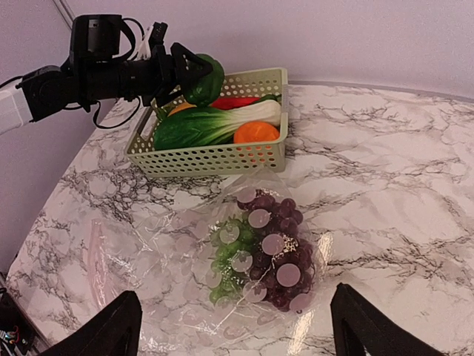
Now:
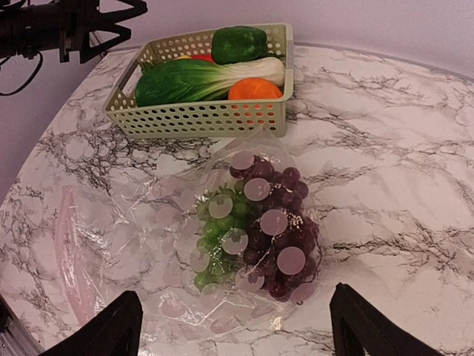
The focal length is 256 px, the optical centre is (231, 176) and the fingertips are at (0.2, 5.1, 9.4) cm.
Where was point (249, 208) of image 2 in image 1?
[254, 234]
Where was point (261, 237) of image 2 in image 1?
[263, 257]
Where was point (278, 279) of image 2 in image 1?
[279, 290]
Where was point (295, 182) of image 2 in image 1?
[291, 211]
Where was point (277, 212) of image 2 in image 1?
[275, 236]
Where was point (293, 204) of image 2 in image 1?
[289, 229]
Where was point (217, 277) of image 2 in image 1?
[228, 292]
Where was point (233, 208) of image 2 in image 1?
[240, 234]
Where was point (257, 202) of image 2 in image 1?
[259, 228]
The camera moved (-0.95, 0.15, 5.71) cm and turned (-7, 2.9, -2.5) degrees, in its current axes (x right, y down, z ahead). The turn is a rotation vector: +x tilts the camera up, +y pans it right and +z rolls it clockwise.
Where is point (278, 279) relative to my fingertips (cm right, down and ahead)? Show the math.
Same point in image 1: (279, 290)
Lens distortion: too large to triangulate
Depth by eye ~ 22.2 cm
Right of the camera ~ 4.4 cm
Down from the camera ~ 9.6 cm
From the fingertips = (right, down, depth) - fingertips = (4.4, 9.6, 22.2) - (0.2, 5.1, 9.4) = (4.2, 4.5, 12.8) cm
Between the fingers? no
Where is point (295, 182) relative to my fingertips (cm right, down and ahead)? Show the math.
Same point in image 1: (291, 211)
Lens distortion: small
Corrected for the turn = (291, 211) rotated by (7, -2.9, 2.5) degrees = (276, 182)
Disparity in x = 276 - 295 = -19 px
Pixels from centre = 276 - 231 = 45 px
Depth = (focal length * move right - pixels from centre * move ahead) / disparity = (256 * (-0.95) - 45 * 5.71) / (-19) = (-243.2 - 256.95) / (-19) = -500.15 / (-19) = 26.3 cm
Right of the camera ~ 6.8 cm
Down from the camera ~ 0.7 cm
From the fingertips = (right, down, depth) - fingertips = (6.8, 0.7, 26.3) - (0.2, 5.1, 9.4) = (6.6, -4.4, 16.9) cm
Between the fingers? no
